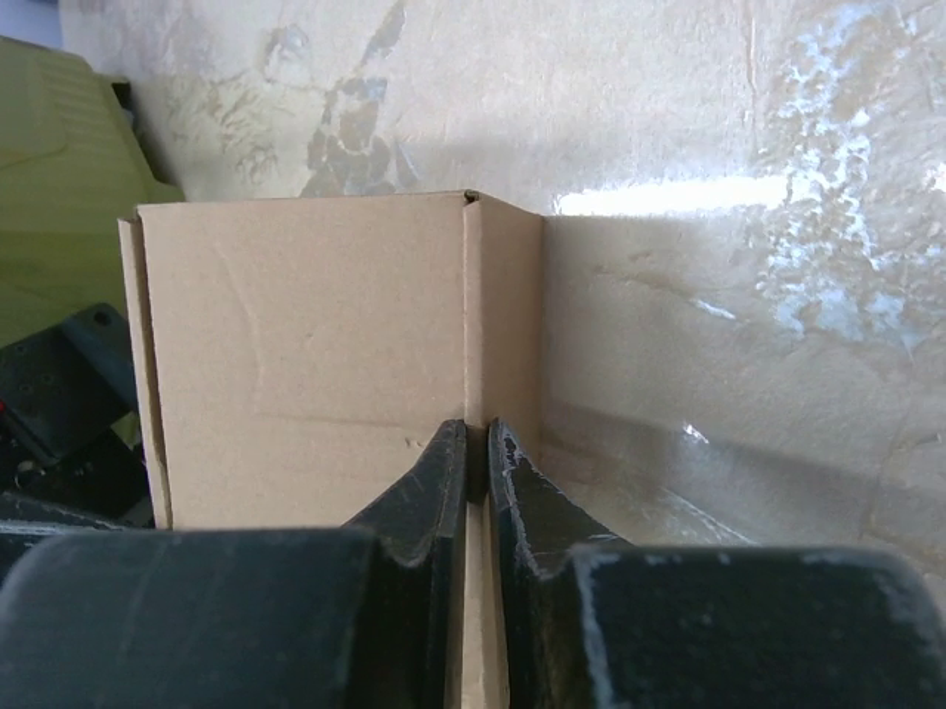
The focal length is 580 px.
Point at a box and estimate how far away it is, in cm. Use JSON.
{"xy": [311, 333], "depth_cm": 15.4}
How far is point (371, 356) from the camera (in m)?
0.149
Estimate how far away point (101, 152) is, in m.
0.375
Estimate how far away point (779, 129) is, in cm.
13.5
